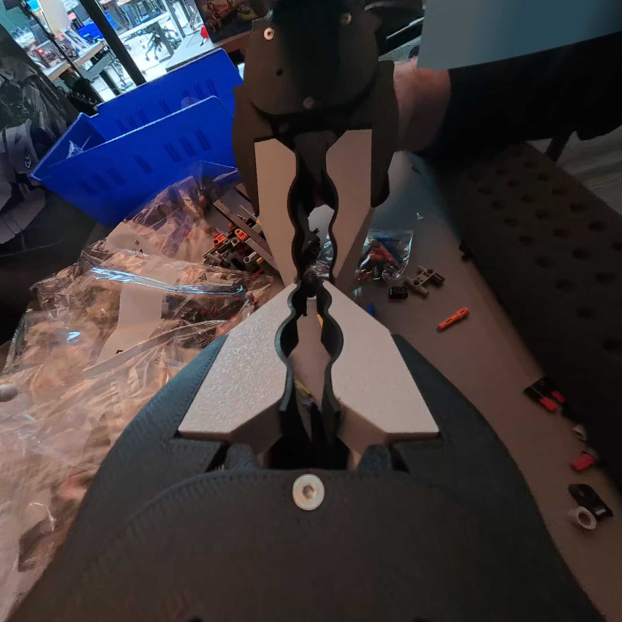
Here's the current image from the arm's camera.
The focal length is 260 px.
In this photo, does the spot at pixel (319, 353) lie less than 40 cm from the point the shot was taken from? yes
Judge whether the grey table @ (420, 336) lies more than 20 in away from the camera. no
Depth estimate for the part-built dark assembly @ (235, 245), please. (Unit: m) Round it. 0.28 m
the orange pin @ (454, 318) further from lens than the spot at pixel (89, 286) no
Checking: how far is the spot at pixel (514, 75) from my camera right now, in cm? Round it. 21 cm
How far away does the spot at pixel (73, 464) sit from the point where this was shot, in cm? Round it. 19 cm
